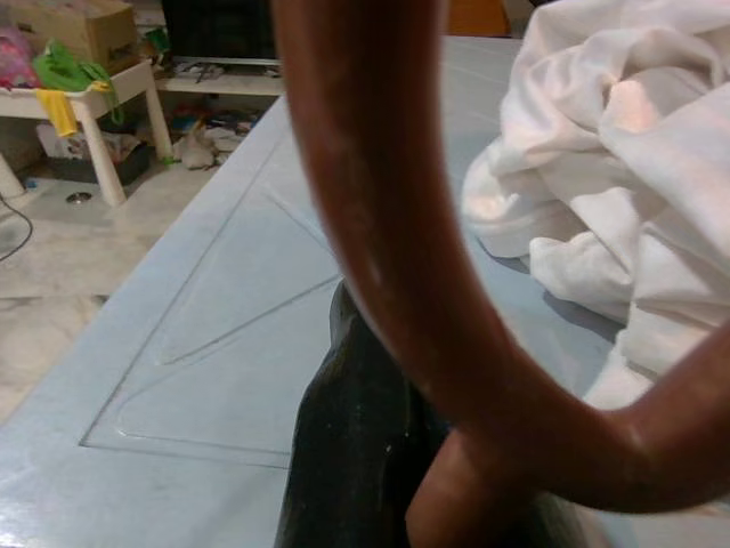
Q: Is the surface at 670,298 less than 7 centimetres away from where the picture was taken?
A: no
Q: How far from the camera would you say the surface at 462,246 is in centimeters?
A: about 5.6 centimetres
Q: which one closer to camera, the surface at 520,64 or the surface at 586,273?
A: the surface at 586,273
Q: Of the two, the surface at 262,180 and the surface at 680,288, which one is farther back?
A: the surface at 262,180
